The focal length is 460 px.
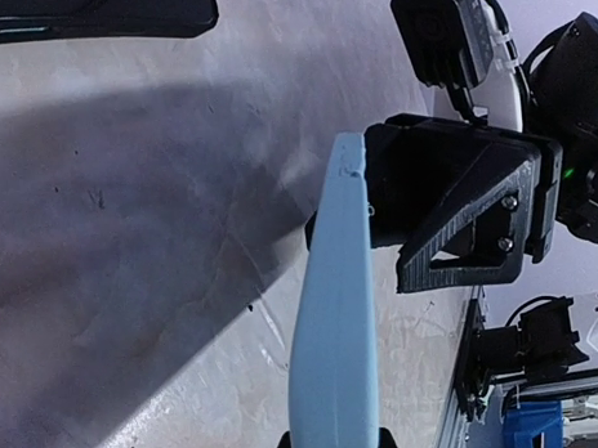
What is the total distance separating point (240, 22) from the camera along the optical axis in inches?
8.71

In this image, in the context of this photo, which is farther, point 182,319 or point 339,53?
point 339,53

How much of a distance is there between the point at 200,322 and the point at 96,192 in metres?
0.060

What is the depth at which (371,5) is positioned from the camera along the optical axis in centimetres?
46.2

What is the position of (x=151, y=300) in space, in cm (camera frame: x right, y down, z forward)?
(-4.9, 2.5, 14.3)

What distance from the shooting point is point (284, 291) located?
213mm

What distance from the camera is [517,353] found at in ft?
1.609

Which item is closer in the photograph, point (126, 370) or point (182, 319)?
point (126, 370)

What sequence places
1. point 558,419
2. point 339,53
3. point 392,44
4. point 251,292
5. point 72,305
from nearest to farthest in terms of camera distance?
1. point 72,305
2. point 251,292
3. point 339,53
4. point 392,44
5. point 558,419

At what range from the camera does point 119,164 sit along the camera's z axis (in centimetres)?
14.1

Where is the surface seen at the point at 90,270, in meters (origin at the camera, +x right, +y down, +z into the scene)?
(-0.062, 0.014, 0.125)

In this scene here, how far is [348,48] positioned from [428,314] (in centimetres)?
25.5

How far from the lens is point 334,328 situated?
0.062 meters

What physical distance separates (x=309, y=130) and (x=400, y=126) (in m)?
0.061

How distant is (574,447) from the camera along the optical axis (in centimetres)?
319.2

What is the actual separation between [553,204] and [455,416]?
334mm

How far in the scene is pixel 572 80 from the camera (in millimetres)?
216

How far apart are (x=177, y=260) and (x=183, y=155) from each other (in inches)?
1.61

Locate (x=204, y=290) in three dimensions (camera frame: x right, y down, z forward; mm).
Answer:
(-35, 25, 166)

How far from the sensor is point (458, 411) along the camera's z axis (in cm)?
46.1

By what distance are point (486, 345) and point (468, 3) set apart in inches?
17.97

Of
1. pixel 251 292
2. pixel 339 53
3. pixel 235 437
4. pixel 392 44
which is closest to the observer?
pixel 235 437

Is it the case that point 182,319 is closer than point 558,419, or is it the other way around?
point 182,319
